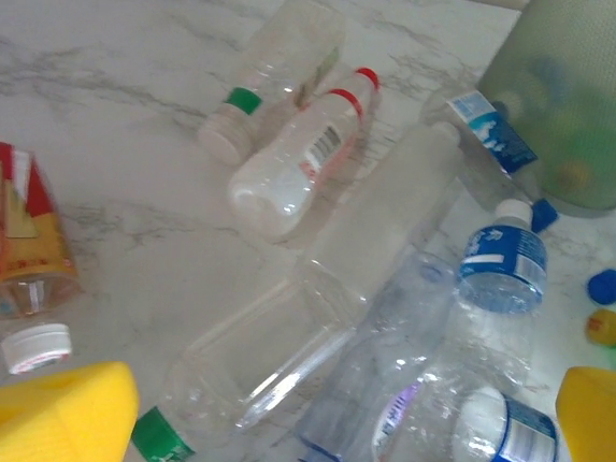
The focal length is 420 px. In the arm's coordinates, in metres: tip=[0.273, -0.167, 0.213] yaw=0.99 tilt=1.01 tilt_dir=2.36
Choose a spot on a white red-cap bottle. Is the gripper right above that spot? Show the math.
White red-cap bottle: pixel (271, 193)
Going straight down, the gripper lands at: (252, 436)
Gap right in the image ~ -0.009 m (as if seen from straight overhead; perspective puts the point's pixel right of the landing spot)
Gap up in the image ~ 0.146 m
Image right, in the arm's axes = (cos(yaw), sin(yaw)) = (cos(0.99), sin(0.99)) = (0.549, 0.836)
Image up, in the arm's axes = (-sin(yaw), cos(yaw)) = (-0.836, 0.549)
Move = gap right * image right + gap up * image up = -0.009 * (0.549, 0.836) + 0.146 * (-0.836, 0.549) = (-0.127, 0.073) m
New position = tip + move = (0.273, -0.167) + (-0.127, 0.073) = (0.146, -0.094) m
Length of the move = sqrt((-0.127)**2 + 0.073**2) = 0.146 m
Lined up (within 0.02 m)? 0.146 >= 0.02, so no
